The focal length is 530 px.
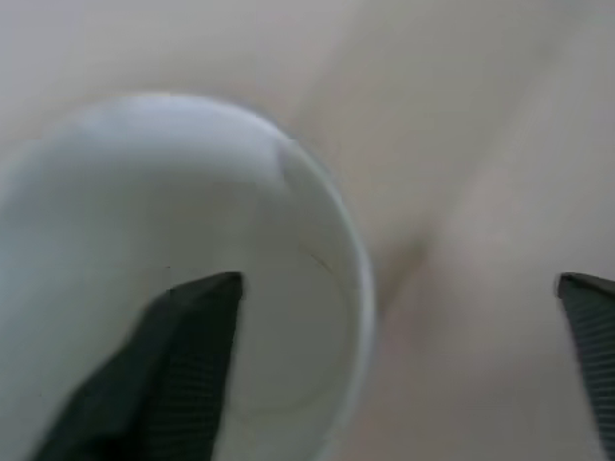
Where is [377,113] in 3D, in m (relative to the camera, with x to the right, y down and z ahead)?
(0.025, -0.042, 0.188)

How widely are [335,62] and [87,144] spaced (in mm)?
105

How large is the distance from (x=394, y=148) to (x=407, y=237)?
0.106 feet

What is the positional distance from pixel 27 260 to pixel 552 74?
0.558 ft

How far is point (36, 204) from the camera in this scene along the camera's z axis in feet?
0.394

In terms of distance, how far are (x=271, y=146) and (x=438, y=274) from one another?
0.291 feet

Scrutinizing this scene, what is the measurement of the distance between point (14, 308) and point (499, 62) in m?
0.166

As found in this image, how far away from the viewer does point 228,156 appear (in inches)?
4.56

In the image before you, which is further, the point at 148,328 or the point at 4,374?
the point at 4,374

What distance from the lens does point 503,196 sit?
0.176 metres

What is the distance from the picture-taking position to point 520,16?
18.4 centimetres

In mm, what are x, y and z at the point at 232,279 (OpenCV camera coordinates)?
(-15, 10, 105)

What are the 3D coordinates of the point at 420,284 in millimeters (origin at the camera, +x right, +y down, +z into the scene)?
(37, 18, 173)

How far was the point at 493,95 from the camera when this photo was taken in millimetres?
182

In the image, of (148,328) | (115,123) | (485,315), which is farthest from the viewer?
(485,315)

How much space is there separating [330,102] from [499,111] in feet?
0.195

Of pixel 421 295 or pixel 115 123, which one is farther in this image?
pixel 421 295

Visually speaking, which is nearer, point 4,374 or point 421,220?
point 4,374

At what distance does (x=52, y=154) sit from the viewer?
116mm

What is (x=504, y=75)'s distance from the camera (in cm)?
18.2

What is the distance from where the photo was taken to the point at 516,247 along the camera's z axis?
17.1cm

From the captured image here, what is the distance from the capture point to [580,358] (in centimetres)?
9.4

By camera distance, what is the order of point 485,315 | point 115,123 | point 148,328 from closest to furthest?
point 148,328
point 115,123
point 485,315
